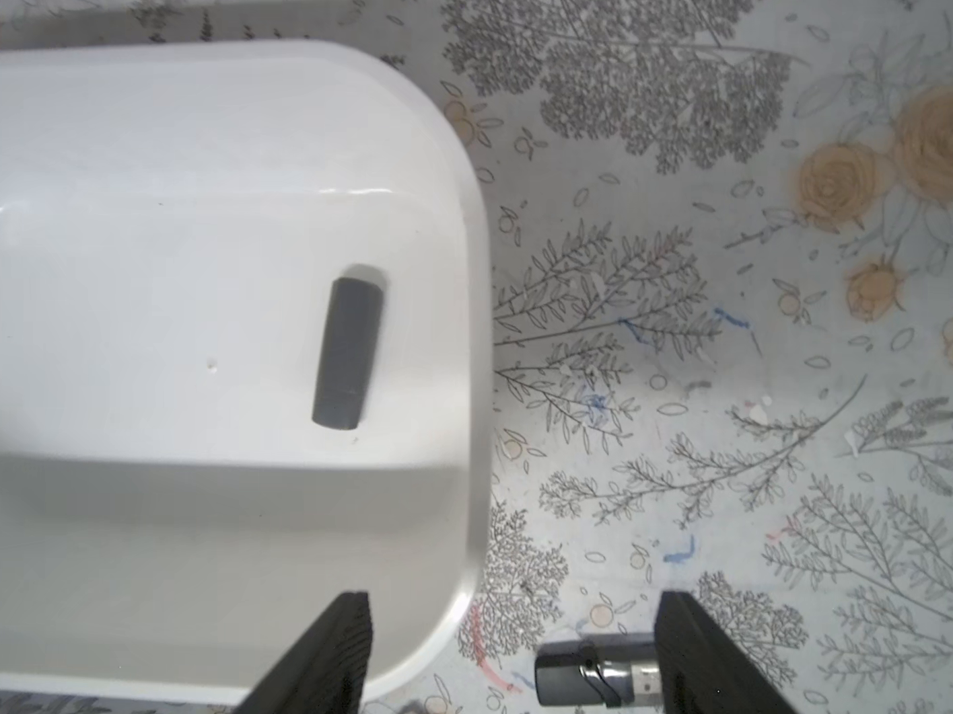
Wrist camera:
From the TCP, which is closer: the dark grey usb flash drive or the white storage box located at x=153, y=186? Tell me briefly.
That would be the dark grey usb flash drive.
